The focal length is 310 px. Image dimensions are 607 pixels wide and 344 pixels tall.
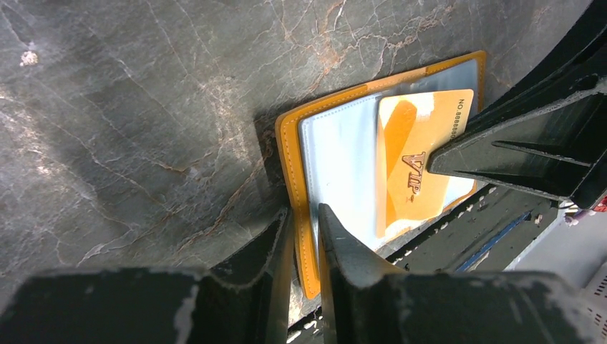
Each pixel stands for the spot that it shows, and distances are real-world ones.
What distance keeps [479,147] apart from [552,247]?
1.126 feet

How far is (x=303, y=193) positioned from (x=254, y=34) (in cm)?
7.1

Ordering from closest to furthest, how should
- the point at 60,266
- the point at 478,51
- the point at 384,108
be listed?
the point at 60,266 < the point at 384,108 < the point at 478,51

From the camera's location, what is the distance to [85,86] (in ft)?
0.31

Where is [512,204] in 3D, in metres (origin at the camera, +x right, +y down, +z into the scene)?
(0.198, 0.031, 0.298)

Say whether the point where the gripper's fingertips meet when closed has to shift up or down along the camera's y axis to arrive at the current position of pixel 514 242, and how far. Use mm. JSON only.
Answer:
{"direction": "down", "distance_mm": 54}

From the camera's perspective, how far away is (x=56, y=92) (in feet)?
0.30

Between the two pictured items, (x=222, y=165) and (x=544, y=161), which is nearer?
(x=222, y=165)

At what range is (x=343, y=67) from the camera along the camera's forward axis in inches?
5.78

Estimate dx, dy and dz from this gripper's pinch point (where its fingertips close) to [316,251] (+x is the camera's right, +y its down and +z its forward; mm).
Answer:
(6, 23, 14)

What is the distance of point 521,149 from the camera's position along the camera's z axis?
168mm

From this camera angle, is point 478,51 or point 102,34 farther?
point 478,51

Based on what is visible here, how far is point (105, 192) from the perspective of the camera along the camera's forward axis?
107 mm

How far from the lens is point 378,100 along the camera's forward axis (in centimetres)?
15.4

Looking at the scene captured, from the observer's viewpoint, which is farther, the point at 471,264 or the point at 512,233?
the point at 512,233

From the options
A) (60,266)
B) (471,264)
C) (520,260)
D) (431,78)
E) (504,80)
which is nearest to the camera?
(60,266)

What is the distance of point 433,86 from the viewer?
0.18m

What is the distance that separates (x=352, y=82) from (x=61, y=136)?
0.12 meters

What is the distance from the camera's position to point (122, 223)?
113 millimetres

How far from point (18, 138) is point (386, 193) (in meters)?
0.16

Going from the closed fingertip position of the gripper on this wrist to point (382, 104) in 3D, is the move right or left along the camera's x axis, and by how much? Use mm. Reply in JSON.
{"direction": "right", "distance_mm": 39}

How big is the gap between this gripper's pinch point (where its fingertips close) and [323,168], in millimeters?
23

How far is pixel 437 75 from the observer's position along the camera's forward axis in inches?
6.98

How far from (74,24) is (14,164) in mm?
45

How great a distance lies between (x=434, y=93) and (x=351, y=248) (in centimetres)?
10.5

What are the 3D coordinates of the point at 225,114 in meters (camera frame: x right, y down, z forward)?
(-0.033, -0.023, 0.122)

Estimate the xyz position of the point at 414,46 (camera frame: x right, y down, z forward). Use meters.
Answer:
(0.058, -0.069, 0.168)
